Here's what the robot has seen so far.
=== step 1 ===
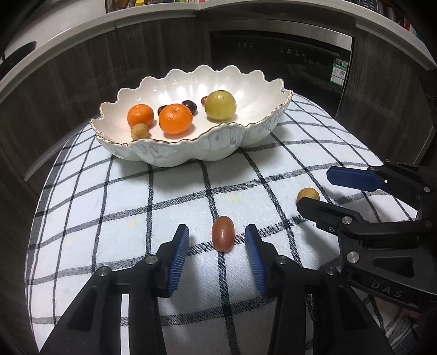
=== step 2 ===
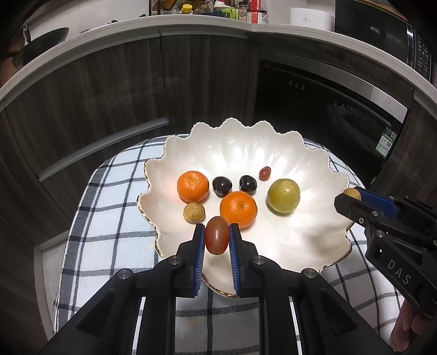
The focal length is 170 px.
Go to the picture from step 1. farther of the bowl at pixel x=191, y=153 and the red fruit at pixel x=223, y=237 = the bowl
